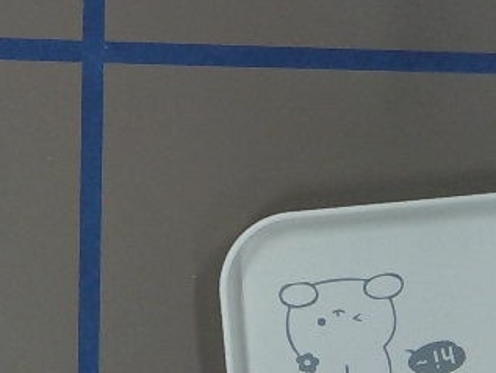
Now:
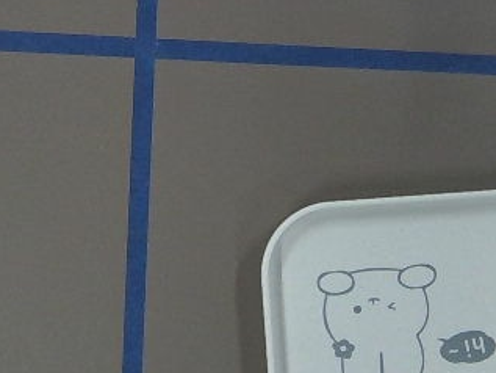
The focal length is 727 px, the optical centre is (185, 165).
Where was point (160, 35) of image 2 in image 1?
[108, 37]
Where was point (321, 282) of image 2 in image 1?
[283, 295]
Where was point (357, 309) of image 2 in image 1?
[321, 321]
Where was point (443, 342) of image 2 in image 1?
[411, 353]
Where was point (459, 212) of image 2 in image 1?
[427, 218]
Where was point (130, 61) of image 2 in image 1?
[77, 66]
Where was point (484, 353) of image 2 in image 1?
[453, 363]
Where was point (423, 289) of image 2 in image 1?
[389, 299]
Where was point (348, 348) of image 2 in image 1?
[312, 362]
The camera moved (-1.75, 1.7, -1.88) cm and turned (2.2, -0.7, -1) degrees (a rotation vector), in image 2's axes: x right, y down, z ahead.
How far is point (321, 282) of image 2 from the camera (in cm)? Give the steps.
In image 1: (283, 295)
Lens distortion: small
With the camera's turn undone = (283, 295) rotated by (-2.2, 0.7, 1) degrees = (290, 326)
Shift in y = 326 - 282 = 44 px
Pixels from centre = 326 - 165 = 161 px
Depth = (focal length * move down - pixels from centre * move ahead) / shift = (727 * 1.7 - 161 * (-1.88)) / 44 = (1235.9 - (-302.68)) / 44 = 1538.58 / 44 = 35.0 cm
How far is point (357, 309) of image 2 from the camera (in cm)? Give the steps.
In image 1: (321, 321)
Lens distortion: small
With the camera's turn undone = (321, 321) rotated by (-2.2, 0.7, 1) degrees = (328, 353)
Shift in y = 353 - 309 = 44 px
Pixels from centre = 353 - 165 = 188 px
Depth = (focal length * move down - pixels from centre * move ahead) / shift = (727 * 1.7 - 188 * (-1.88)) / 44 = (1235.9 - (-353.44)) / 44 = 1589.34 / 44 = 36.1 cm
